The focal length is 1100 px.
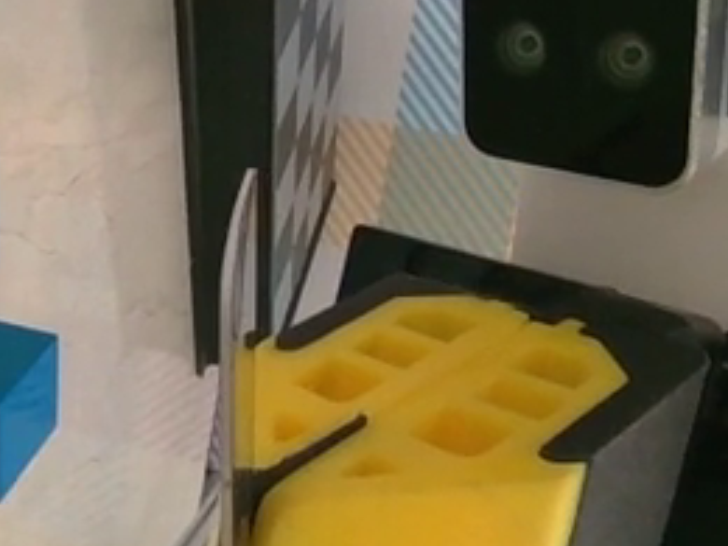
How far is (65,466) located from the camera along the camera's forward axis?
16.88 inches

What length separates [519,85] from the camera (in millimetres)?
189

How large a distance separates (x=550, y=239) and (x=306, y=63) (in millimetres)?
359

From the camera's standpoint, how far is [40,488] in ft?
1.335

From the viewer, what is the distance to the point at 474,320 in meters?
0.167

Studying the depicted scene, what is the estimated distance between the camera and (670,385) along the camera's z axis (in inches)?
6.01

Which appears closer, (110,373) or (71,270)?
(71,270)

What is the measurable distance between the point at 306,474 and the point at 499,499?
22 mm

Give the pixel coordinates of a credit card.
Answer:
(231, 345)

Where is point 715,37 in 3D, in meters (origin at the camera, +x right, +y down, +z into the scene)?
(0.053, -0.036, 0.172)

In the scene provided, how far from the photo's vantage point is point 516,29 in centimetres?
18.6

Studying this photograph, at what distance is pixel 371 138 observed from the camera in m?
0.738

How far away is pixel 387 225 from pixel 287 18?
0.949 ft

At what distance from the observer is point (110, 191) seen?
0.417 m

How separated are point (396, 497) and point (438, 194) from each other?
621mm

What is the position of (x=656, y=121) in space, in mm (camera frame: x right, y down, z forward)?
(46, -24, 179)

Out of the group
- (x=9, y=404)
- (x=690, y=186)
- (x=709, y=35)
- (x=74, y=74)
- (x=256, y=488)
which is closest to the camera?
(x=256, y=488)
